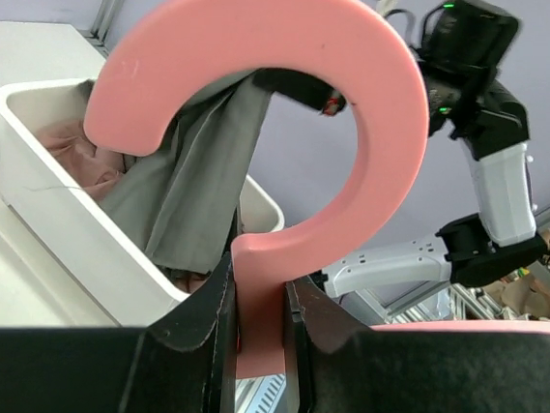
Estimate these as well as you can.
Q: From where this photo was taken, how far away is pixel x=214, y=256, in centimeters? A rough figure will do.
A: ~50 centimeters
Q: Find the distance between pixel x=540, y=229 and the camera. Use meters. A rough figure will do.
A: ~0.75 meters
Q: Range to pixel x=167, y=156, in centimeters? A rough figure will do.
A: ~50 centimeters
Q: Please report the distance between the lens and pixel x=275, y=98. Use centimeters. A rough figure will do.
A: ~87 centimeters
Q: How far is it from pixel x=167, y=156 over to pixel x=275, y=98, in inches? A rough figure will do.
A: ~17 inches
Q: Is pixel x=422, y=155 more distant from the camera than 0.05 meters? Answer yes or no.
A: yes
